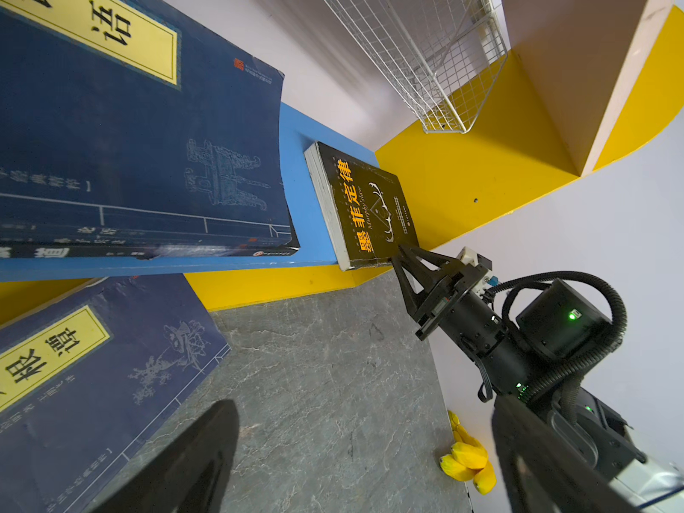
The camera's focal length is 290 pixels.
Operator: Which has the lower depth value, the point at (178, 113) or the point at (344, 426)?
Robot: the point at (178, 113)
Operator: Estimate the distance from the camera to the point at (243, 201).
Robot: 20.6 centimetres
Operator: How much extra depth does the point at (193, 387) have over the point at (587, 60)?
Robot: 12.0 centimetres
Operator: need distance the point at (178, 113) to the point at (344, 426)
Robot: 41.7 centimetres
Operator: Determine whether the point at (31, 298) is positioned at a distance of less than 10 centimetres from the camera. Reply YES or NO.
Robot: NO
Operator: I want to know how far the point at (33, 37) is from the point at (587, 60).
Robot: 30.4 centimetres
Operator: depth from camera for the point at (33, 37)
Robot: 13.5 centimetres
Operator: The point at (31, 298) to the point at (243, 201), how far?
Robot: 18.6 centimetres
